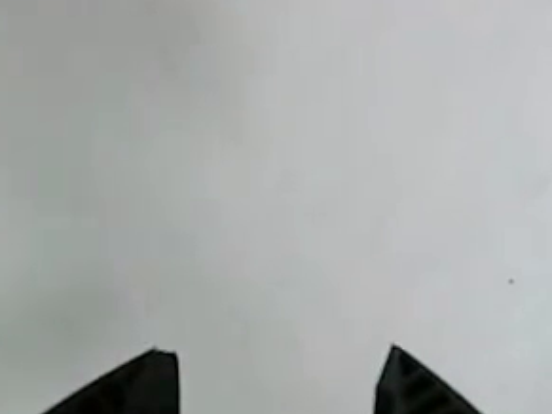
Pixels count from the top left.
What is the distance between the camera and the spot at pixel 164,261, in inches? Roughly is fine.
Its depth is about 8 in.
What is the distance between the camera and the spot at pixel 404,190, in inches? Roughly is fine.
Its depth is about 7 in.
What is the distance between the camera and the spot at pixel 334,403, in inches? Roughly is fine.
Its depth is about 8 in.
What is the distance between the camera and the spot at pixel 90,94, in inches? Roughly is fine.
Its depth is about 8 in.
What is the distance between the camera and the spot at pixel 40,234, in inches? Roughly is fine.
Its depth is about 8 in.
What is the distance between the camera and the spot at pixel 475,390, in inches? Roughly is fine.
Its depth is about 8 in.
